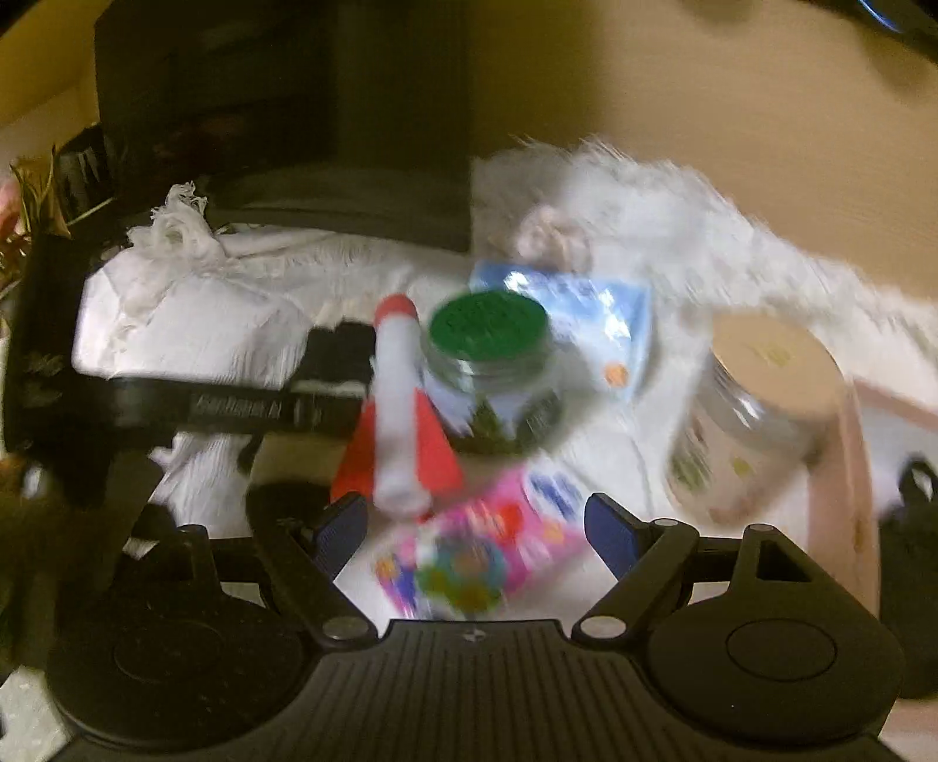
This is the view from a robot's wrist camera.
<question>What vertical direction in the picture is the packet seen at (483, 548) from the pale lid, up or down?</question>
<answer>Down</answer>
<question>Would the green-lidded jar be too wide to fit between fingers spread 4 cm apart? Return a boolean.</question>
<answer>True</answer>
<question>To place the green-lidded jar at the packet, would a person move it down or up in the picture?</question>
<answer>Down</answer>
